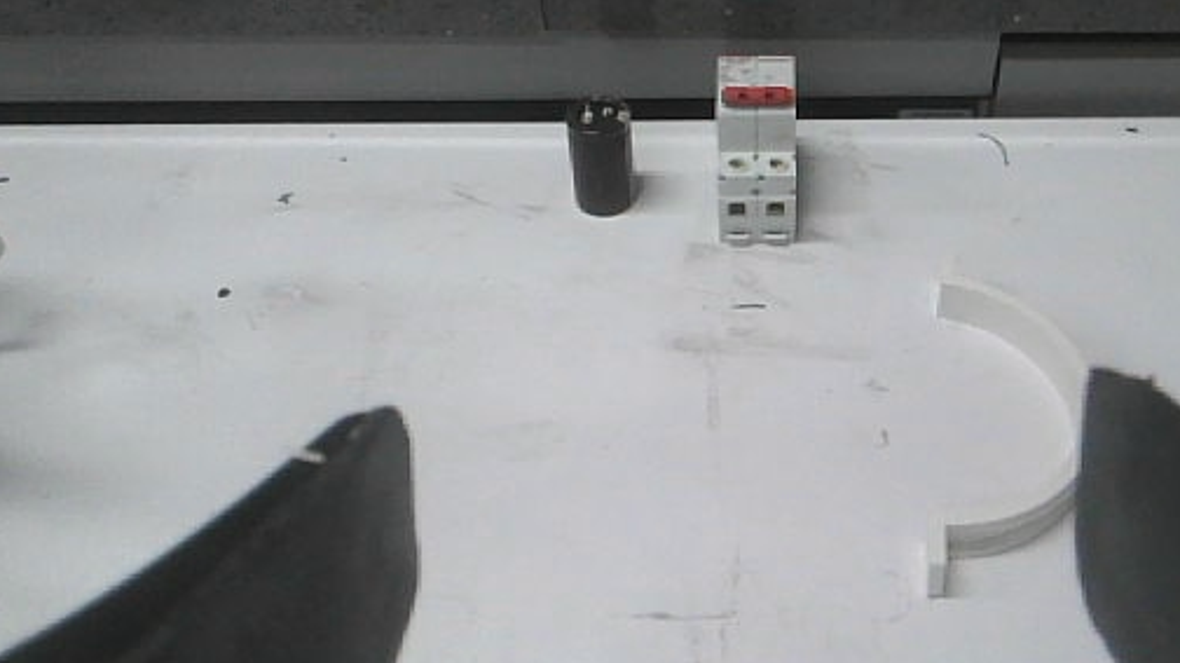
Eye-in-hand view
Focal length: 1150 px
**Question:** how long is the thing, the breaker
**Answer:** I make the breaker about 83 millimeters.

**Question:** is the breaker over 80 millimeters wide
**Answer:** no

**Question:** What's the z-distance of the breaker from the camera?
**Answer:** That's 509 millimeters.

